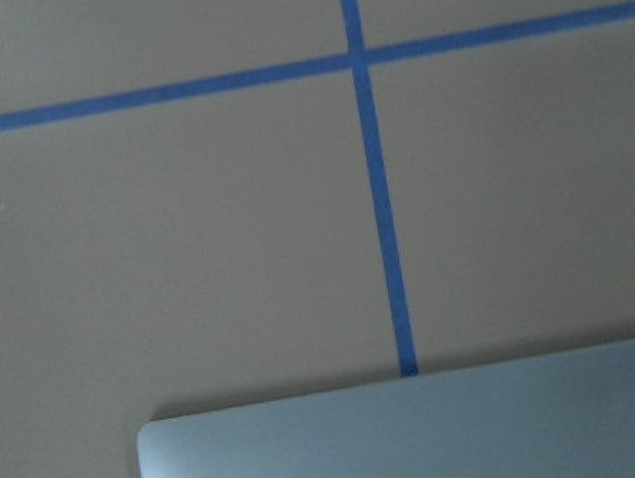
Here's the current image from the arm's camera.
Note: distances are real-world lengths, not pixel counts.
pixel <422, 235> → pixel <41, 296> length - 226 mm
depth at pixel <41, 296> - 388 mm
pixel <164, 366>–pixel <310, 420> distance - 90 mm
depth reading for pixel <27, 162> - 388 mm
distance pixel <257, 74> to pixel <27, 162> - 147 mm
